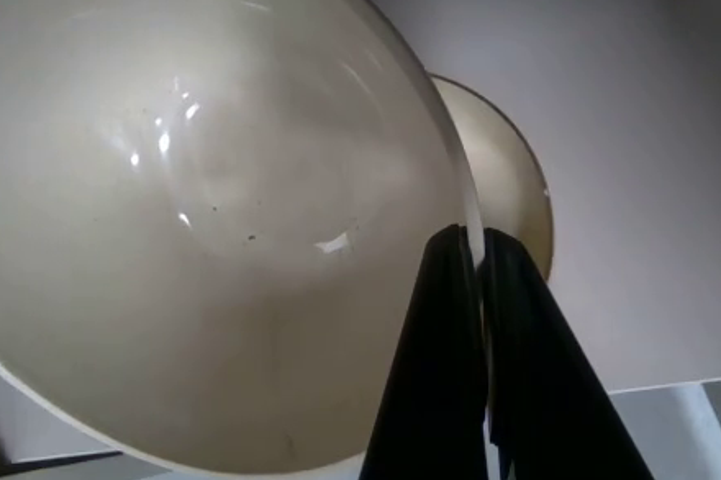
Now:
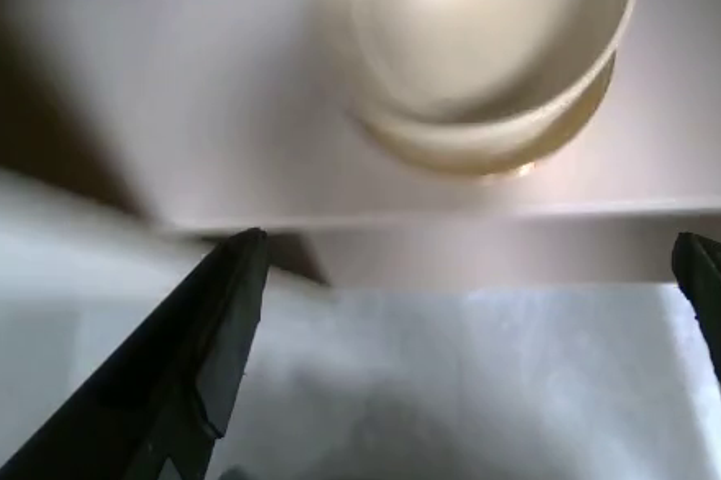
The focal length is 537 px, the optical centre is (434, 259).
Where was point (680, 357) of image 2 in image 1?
[701, 446]
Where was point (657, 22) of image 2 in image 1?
[589, 156]
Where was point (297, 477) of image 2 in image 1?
out of view
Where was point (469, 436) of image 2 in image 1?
out of view
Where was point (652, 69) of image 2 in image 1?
[592, 217]
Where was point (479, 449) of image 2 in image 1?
out of view
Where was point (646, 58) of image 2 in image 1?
[581, 204]
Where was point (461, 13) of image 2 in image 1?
[322, 190]
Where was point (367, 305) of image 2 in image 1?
hidden
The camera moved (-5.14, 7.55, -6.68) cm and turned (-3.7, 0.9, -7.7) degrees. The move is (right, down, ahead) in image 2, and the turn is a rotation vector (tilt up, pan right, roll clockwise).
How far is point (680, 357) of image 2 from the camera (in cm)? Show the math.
In image 1: (701, 446)
Lens distortion: small
Without the rotation = (701, 446) rotated by (3.7, -0.9, 7.7) degrees = (661, 439)
Disparity in y = 439 − 357 = 82 px
Pixels from centre = 439 − 259 = 180 px
Depth = (focal length × move down − pixels from centre × move ahead) / disparity = (537 × 7.55 − 180 × (-6.68)) / 82 = (4054.35 − (-1202.4)) / 82 = 5256.75 / 82 = 64.1 cm
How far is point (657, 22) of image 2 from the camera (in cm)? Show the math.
In image 1: (589, 156)
Lens distortion: small
Without the rotation = (589, 156) rotated by (3.7, -0.9, 7.7) degrees = (597, 142)
Disparity in y = 142 − 22 = 120 px
Pixels from centre = 142 − 259 = -117 px
Depth = (focal length × move down − pixels from centre × move ahead) / disparity = (537 × 7.55 − (-117) × (-6.68)) / 120 = (4054.35 − 781.56) / 120 = 3272.79 / 120 = 27.3 cm
